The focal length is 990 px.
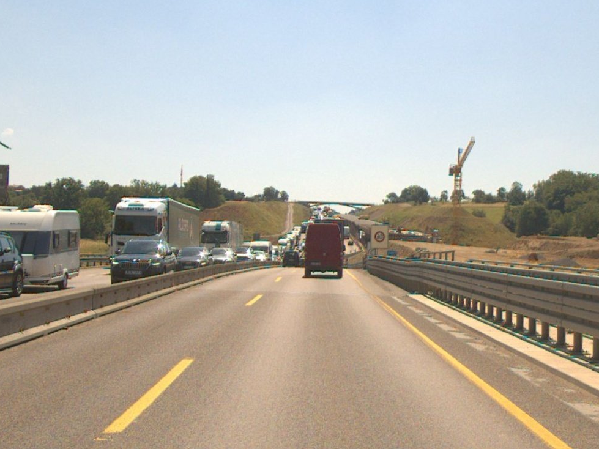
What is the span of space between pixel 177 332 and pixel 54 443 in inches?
391

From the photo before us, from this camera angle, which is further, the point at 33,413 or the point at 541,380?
the point at 541,380

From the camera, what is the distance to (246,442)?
7805 mm

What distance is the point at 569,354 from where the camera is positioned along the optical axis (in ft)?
45.7

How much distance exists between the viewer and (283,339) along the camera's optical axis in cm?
1652

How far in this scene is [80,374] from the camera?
11825mm

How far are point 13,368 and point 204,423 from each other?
460 centimetres

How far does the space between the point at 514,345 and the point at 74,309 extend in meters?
8.49

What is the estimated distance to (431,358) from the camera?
45.7ft

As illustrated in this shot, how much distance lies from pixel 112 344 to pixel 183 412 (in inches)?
260

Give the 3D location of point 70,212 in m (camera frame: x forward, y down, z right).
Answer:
(33.61, -0.39, -7.70)

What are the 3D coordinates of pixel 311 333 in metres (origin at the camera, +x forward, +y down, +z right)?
(17.78, 1.87, 0.22)

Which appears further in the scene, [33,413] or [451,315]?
[451,315]

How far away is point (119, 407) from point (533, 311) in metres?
8.78

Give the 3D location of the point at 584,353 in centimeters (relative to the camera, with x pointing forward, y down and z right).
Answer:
(1394, 176, 406)

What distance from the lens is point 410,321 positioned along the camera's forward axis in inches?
806

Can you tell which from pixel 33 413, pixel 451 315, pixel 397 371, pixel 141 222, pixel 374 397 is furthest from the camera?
pixel 141 222

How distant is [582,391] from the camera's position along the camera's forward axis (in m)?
10.9

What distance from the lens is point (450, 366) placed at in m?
13.0

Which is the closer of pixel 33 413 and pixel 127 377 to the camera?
pixel 33 413

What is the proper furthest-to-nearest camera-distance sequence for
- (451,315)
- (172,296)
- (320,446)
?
(172,296), (451,315), (320,446)

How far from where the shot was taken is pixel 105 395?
10141 millimetres

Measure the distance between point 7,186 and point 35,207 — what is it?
13.2 metres
